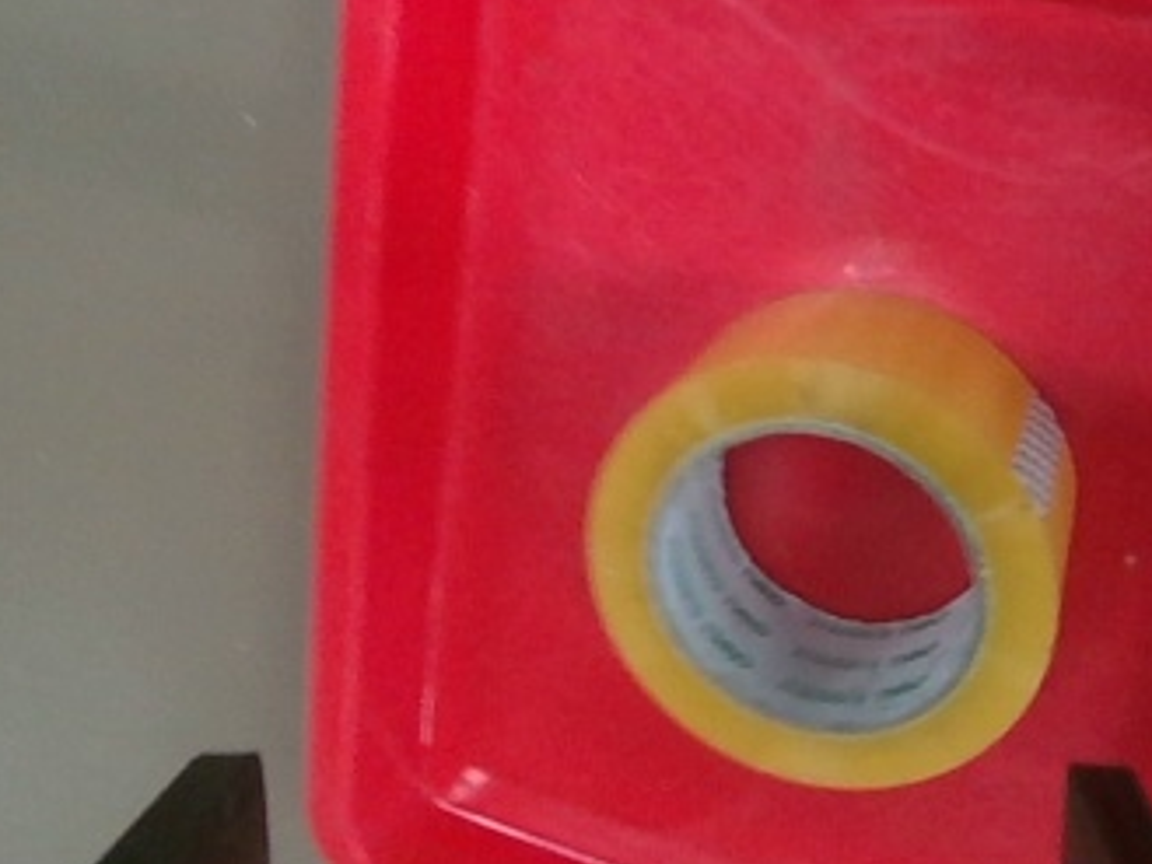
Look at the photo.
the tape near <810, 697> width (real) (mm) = 120
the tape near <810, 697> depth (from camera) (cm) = 33.4
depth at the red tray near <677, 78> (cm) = 33.4
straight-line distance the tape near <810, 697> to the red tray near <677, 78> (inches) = 6.2
